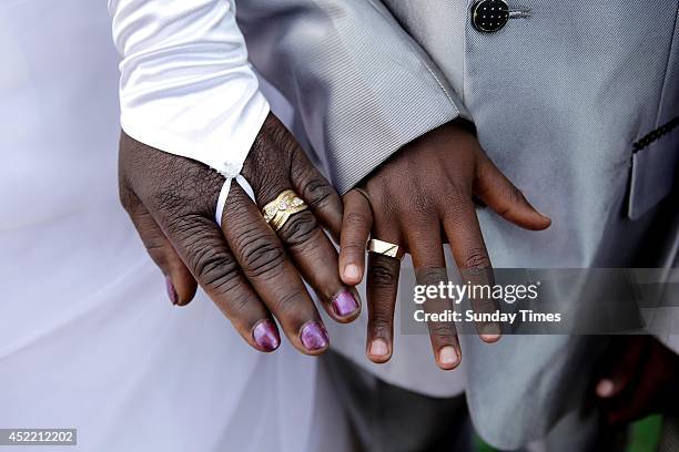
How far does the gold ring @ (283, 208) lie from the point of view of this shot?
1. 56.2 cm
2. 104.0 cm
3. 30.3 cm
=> 1
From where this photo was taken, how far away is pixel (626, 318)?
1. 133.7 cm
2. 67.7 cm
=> 2
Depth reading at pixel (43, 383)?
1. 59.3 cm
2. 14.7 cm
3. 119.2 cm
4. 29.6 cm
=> 1
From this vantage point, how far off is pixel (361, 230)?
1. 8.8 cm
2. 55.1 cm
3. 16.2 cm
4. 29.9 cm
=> 2
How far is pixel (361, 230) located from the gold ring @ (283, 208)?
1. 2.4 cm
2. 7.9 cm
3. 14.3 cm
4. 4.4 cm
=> 4
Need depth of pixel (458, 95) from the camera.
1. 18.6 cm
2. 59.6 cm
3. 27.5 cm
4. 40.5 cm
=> 2
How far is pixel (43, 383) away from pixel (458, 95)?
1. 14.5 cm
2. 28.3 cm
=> 2
